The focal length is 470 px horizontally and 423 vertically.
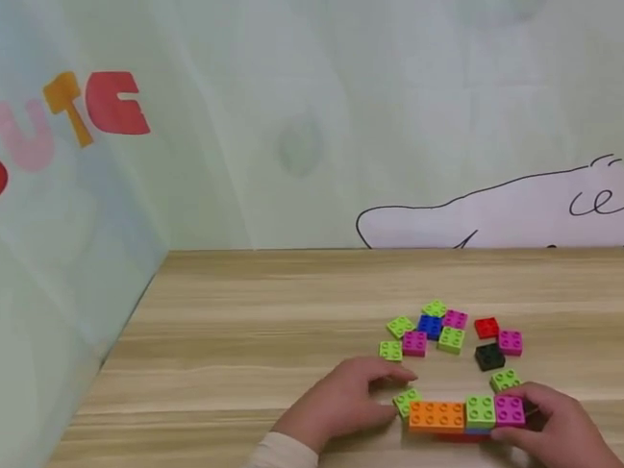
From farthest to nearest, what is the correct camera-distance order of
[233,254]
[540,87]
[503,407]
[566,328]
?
[233,254] → [566,328] → [540,87] → [503,407]

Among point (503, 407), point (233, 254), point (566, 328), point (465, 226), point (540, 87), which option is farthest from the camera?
point (233, 254)

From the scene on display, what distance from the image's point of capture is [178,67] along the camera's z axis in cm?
63.9

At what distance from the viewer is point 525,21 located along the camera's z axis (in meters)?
0.512

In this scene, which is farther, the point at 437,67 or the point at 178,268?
the point at 178,268

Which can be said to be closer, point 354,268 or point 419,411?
point 419,411

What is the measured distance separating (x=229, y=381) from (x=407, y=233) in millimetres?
357

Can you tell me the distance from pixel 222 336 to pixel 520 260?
1.580ft

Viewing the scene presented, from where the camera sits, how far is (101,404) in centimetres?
65.5

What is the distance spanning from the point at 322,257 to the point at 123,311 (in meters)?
0.293

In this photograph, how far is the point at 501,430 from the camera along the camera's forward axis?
0.505 meters

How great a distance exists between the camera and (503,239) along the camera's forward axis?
76.6 centimetres

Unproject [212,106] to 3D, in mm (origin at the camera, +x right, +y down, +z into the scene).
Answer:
(-131, -192, 668)

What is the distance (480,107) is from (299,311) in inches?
16.55

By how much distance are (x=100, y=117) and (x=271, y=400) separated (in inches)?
17.83

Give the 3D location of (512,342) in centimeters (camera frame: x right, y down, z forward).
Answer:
(27.4, 16.8, 61.7)

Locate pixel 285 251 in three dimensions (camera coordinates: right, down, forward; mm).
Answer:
(-40, 33, 832)

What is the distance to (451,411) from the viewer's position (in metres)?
0.532

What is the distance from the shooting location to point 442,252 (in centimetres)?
78.9

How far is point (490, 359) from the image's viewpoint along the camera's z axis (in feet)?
2.001

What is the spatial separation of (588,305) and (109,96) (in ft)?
2.417

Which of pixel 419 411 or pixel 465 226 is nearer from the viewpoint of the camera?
pixel 419 411

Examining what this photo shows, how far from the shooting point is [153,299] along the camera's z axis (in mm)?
780
